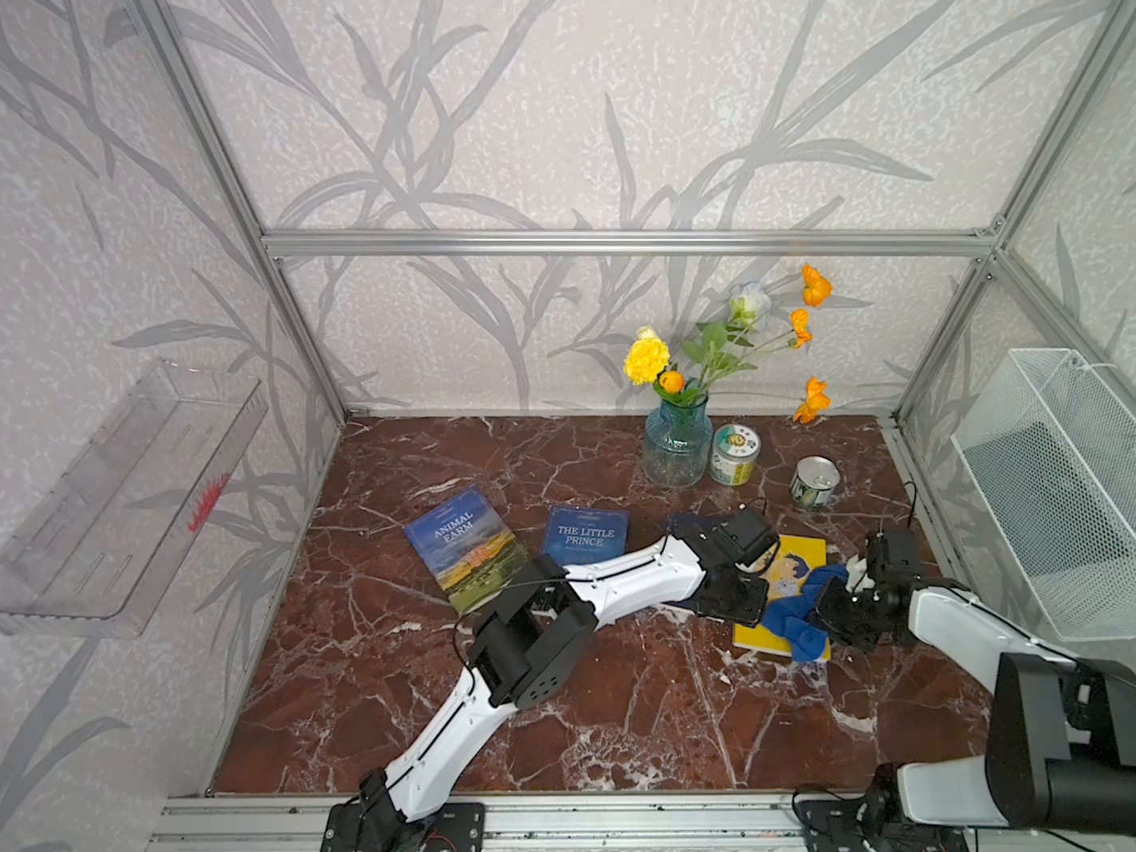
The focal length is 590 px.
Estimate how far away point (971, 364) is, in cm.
106.6
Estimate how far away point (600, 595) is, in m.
0.580
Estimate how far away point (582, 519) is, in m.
1.054
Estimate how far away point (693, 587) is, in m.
0.682
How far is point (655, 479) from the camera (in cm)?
111.8
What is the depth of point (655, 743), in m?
0.829
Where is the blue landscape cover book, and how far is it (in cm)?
(464, 545), 101.9 cm
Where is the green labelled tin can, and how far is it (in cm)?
(736, 446), 106.6 cm
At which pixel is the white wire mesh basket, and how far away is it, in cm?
(1027, 440), 94.6 cm
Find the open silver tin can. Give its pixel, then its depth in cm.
(817, 478), 105.8 cm
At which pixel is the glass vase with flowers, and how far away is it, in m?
(679, 438), 1.034 m
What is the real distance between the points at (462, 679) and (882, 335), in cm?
98.8
